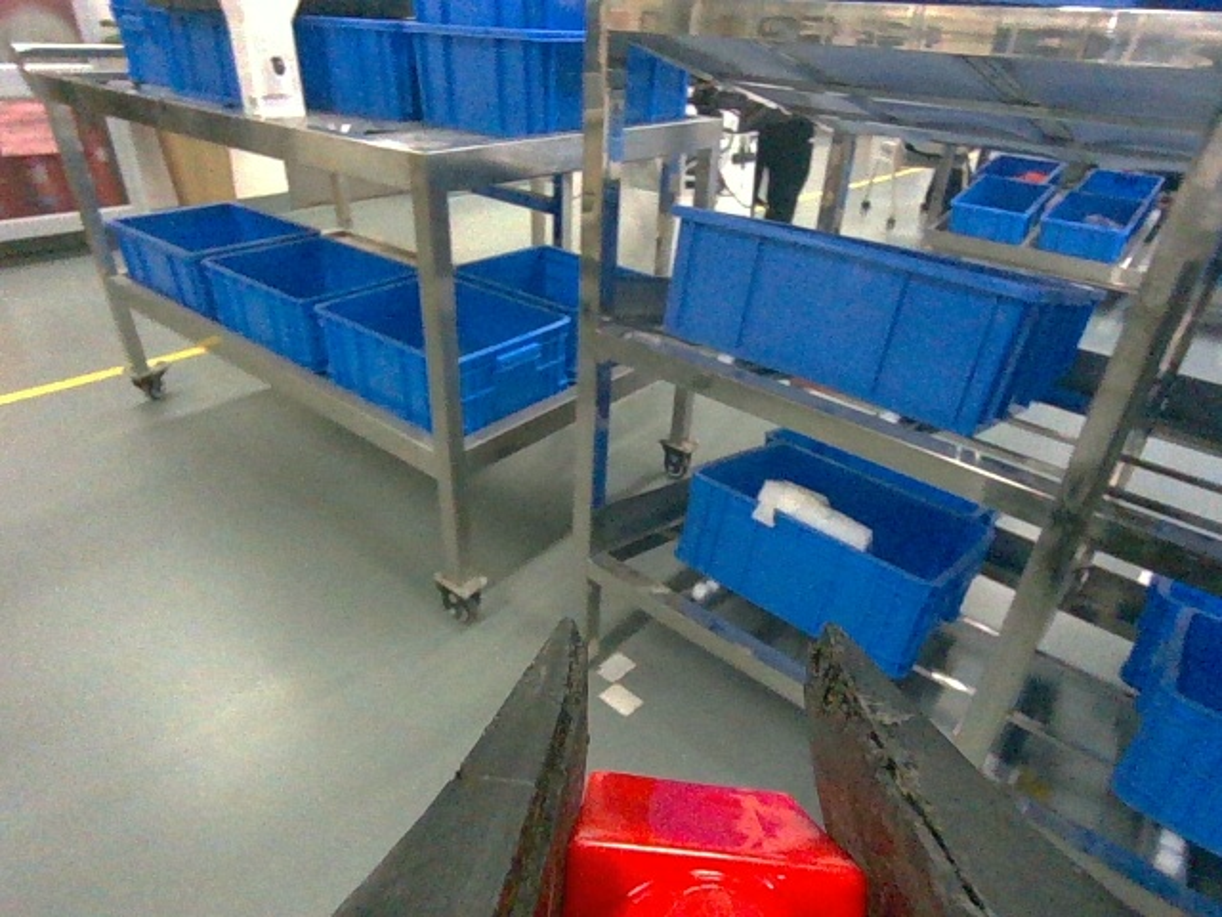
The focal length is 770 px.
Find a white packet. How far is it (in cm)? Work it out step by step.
Pixel: (812, 512)
Opposite edges: (756, 497), (867, 528)
Apparent size = √((867 − 756)² + (528 − 497)²) = 115 px
Real size ≈ 17.0 cm
Distance from the camera = focal length × real size / apparent size = 770 × 17.0 / 115 = 113.8 cm
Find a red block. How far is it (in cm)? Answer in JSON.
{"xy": [711, 866], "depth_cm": 7.9}
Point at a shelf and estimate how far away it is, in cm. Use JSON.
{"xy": [596, 344], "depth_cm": 111.4}
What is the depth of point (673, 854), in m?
0.08
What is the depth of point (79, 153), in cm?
200.2
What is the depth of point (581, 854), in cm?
8.5
